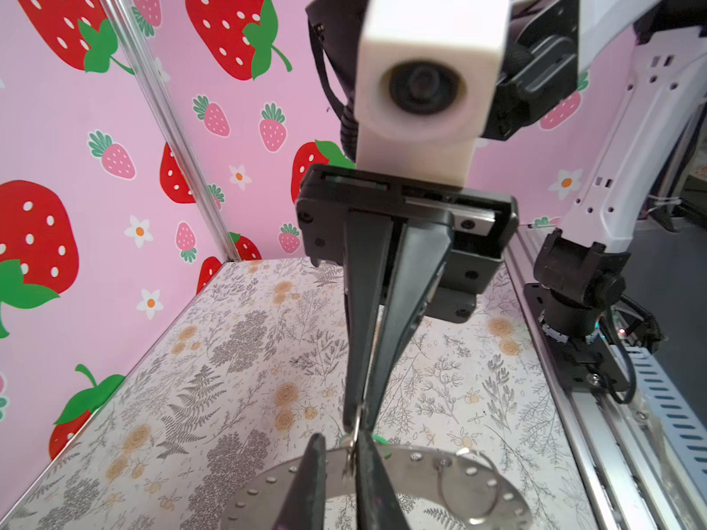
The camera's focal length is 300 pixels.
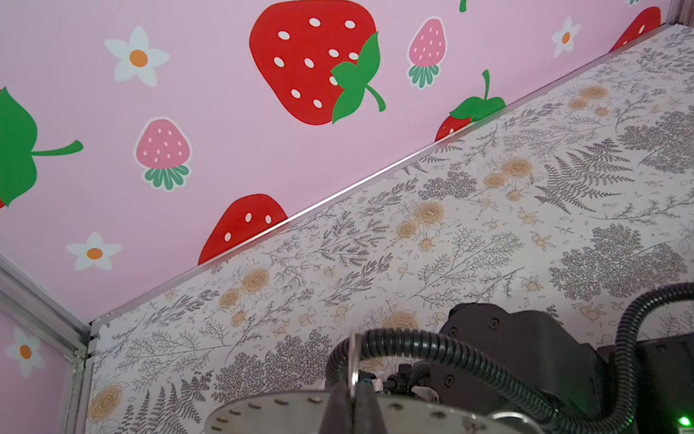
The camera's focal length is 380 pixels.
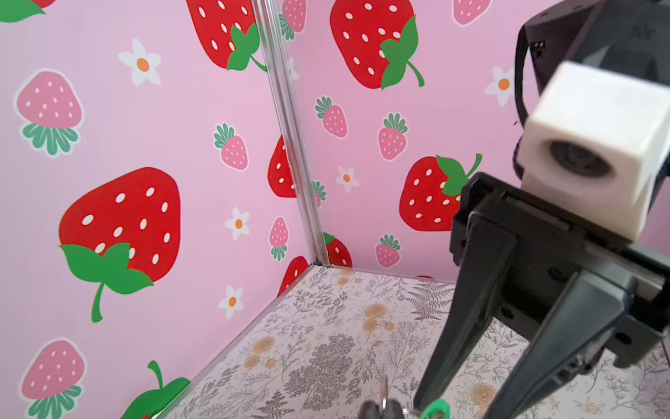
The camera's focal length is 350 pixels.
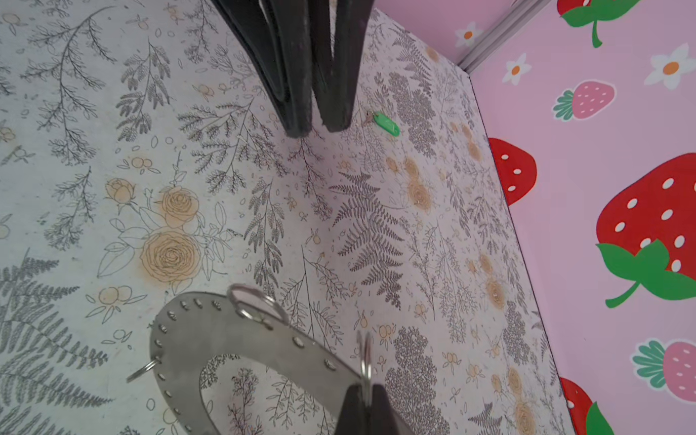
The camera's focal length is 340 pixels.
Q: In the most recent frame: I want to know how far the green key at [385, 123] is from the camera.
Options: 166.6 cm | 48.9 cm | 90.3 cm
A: 48.9 cm
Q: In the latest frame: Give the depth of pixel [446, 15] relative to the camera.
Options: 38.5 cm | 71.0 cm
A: 71.0 cm
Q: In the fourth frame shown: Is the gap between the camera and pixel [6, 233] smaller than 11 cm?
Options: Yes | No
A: No
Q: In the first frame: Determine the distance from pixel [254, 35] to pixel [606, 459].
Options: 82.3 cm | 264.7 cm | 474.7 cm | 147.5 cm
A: 82.3 cm
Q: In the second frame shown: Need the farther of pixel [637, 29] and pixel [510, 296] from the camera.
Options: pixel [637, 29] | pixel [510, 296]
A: pixel [637, 29]
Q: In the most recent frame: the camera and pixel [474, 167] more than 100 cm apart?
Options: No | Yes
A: No
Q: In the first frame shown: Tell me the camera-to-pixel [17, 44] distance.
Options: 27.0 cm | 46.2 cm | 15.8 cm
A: 46.2 cm
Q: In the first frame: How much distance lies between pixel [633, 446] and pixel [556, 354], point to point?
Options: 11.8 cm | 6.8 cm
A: 11.8 cm
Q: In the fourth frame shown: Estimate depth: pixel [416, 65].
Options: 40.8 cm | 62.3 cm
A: 62.3 cm
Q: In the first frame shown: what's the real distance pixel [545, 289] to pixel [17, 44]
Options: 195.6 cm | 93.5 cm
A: 93.5 cm
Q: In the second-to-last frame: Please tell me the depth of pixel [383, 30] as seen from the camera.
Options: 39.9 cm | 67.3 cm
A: 67.3 cm
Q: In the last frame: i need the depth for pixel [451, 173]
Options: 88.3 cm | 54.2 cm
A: 54.2 cm
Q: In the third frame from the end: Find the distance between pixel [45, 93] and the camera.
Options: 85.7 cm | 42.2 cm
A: 42.2 cm
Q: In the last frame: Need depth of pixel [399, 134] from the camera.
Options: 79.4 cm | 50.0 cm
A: 50.0 cm
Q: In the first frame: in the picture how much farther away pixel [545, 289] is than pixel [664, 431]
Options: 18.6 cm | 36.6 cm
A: 18.6 cm
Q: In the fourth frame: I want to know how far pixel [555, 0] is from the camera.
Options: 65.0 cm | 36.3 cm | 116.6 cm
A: 65.0 cm
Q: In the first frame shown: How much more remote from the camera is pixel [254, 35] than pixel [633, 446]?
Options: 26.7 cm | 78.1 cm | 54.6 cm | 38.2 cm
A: 26.7 cm
